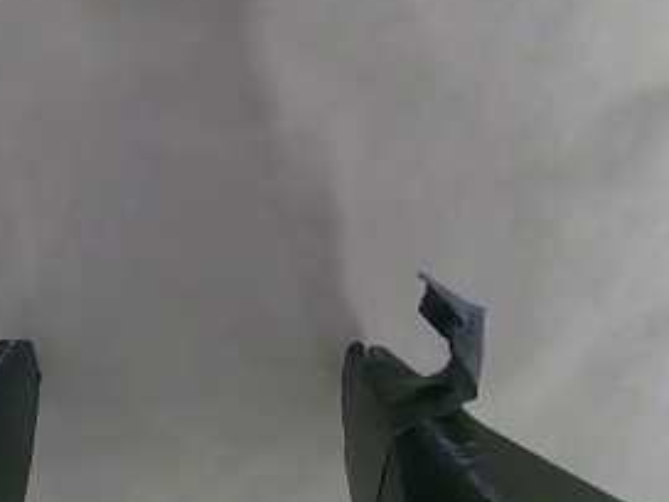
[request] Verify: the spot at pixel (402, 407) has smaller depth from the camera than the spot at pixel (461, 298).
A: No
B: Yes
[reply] B
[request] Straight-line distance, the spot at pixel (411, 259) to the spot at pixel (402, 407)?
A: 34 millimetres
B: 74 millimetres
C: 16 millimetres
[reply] A
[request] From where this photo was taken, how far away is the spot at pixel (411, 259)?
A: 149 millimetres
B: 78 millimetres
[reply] A
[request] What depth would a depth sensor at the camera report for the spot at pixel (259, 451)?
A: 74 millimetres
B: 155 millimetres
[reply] B
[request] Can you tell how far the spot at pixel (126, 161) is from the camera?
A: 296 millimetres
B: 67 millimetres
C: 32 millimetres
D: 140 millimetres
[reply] D
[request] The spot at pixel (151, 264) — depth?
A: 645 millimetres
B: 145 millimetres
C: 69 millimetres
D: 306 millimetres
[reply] B
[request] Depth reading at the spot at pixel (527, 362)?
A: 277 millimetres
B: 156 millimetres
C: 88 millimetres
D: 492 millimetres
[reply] B
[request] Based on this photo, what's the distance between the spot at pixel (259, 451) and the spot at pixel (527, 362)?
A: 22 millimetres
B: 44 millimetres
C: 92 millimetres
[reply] B
